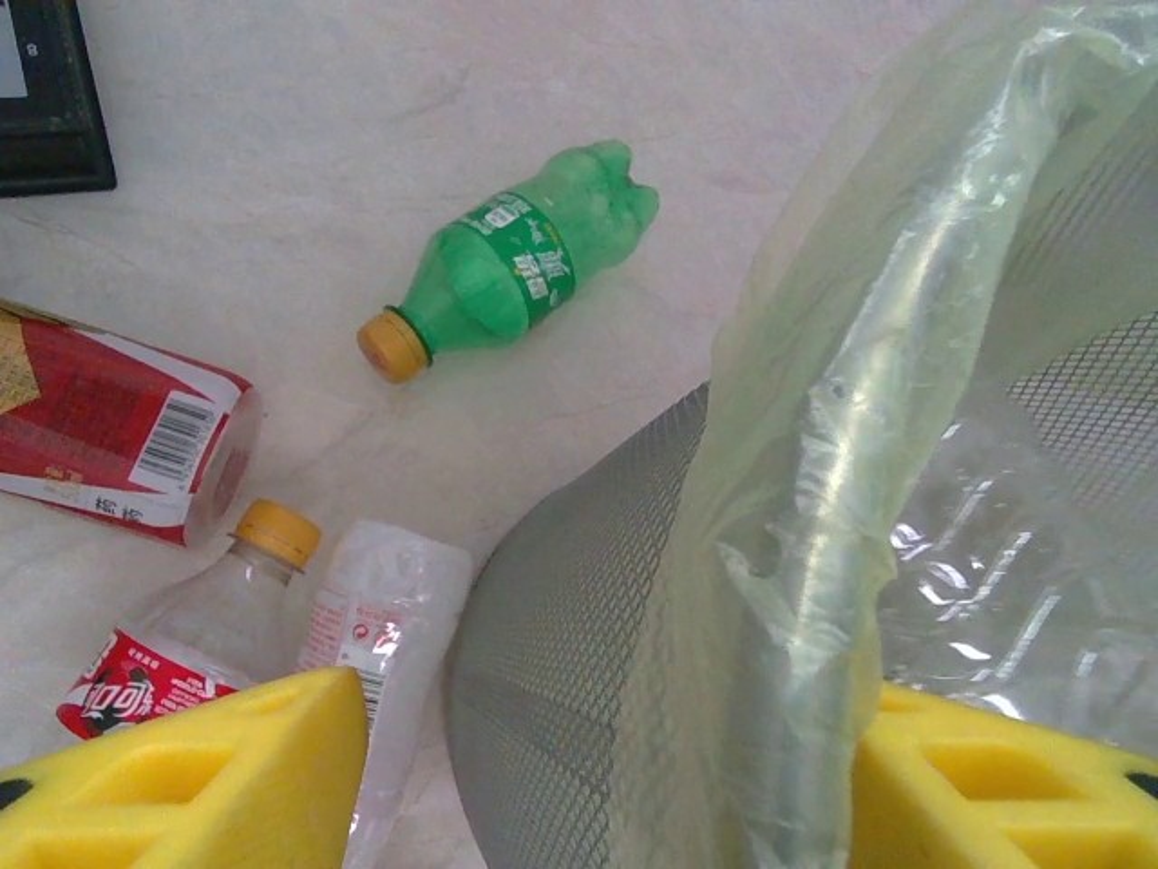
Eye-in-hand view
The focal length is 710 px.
Rotating the picture 90 degrees counterclockwise, which would sit farther right, the green bottle near (496, 270) or the white bottle near (391, 596)?
The white bottle
If a hook dragged the white bottle near (391, 596) horizontally until it lined up with the picture's centre, would it move right or left?
Right
